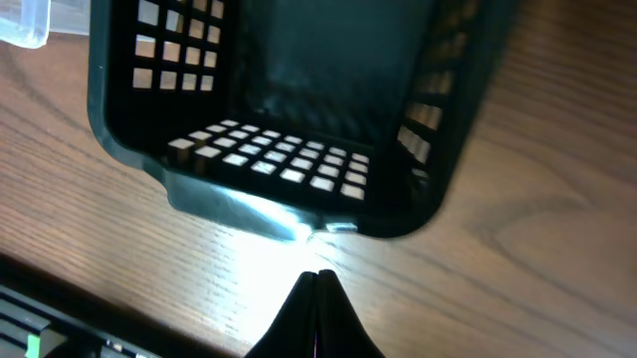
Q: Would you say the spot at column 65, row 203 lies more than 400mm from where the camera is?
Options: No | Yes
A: No
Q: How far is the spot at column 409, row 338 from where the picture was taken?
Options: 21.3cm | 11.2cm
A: 21.3cm
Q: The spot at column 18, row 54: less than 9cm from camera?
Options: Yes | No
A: No
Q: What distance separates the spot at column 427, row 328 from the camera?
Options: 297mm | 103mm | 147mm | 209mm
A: 209mm
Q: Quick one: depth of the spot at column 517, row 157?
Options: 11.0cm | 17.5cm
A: 17.5cm
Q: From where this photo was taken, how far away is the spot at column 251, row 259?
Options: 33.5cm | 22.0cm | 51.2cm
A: 22.0cm
